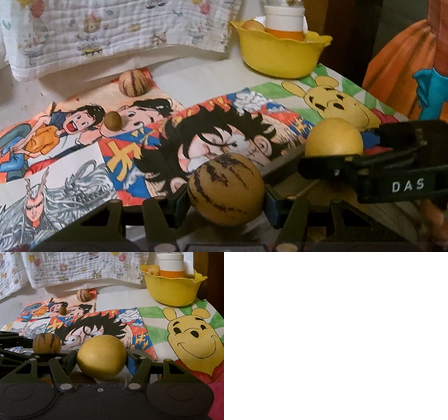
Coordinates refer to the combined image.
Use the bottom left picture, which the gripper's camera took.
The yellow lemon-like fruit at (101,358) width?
The span of the yellow lemon-like fruit at (101,358) from edge to edge is 0.054m.
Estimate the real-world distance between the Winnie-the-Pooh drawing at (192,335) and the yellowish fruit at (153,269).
The Euclidean distance from the Winnie-the-Pooh drawing at (192,335) to the yellowish fruit at (153,269) measures 0.228m.
